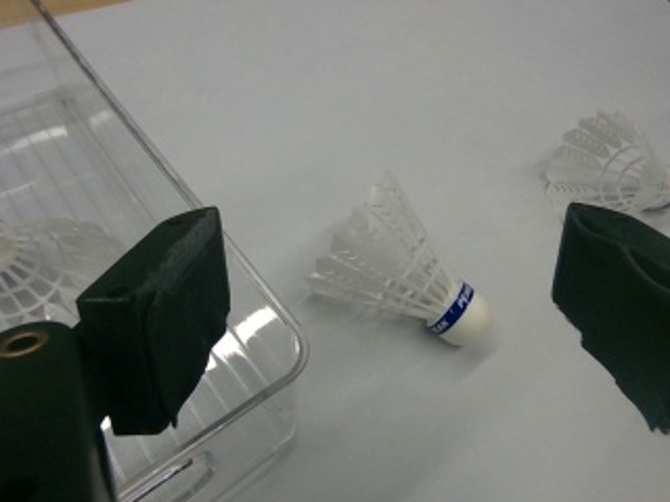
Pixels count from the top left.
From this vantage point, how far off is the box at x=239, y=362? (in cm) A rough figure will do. 20
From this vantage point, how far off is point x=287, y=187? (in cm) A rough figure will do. 26
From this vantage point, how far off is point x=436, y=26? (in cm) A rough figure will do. 38
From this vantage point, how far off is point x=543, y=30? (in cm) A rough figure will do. 40
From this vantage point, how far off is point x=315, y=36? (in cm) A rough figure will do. 35
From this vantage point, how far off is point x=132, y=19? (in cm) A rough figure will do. 34
